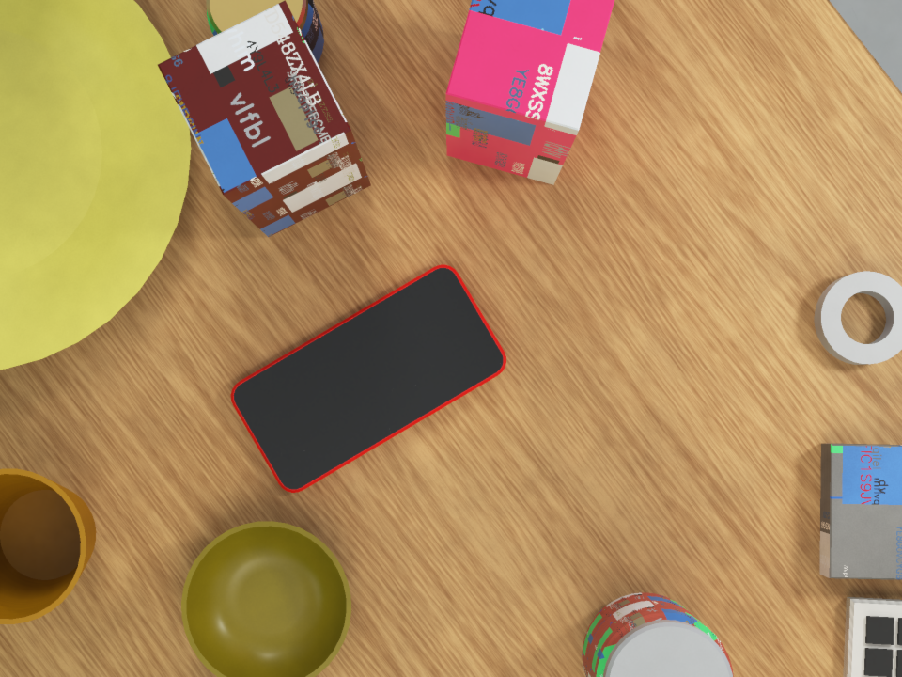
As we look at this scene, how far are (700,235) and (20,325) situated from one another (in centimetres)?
41.6

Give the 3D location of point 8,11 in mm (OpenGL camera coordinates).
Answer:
(-270, 199, -1023)

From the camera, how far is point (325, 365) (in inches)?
39.89

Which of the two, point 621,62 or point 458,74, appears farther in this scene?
point 621,62

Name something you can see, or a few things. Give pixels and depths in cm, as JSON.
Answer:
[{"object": "box", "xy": [267, 120], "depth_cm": 82.1}, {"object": "bowl", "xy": [266, 603], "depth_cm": 101.2}]

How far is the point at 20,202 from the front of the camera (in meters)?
1.022

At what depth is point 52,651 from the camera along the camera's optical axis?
101.4cm

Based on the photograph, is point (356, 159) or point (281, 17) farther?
point (356, 159)

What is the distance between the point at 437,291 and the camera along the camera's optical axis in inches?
39.97

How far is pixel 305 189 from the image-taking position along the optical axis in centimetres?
92.3

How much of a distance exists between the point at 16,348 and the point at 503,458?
300 millimetres

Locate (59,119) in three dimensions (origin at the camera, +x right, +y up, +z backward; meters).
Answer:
(-0.239, 0.134, -1.024)

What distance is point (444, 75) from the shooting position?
1.029 m

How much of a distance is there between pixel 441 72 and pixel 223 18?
15.9 cm

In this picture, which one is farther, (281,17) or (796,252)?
(796,252)

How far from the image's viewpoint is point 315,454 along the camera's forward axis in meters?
1.011

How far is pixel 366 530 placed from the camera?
1.017 m

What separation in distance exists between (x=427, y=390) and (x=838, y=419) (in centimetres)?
25.1
